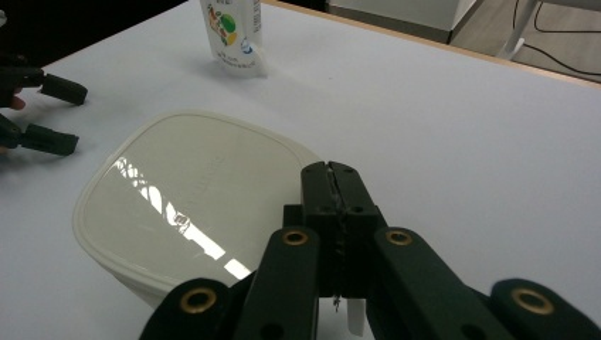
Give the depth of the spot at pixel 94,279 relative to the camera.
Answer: 22.5 centimeters.
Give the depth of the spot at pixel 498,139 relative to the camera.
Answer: 28.8 centimeters.
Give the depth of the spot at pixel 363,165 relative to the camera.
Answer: 27.8 centimeters.
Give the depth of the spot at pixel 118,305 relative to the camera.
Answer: 21.2 centimeters.
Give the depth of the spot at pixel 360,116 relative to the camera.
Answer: 32.0 centimeters.
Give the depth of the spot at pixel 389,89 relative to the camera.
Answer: 34.7 centimeters.
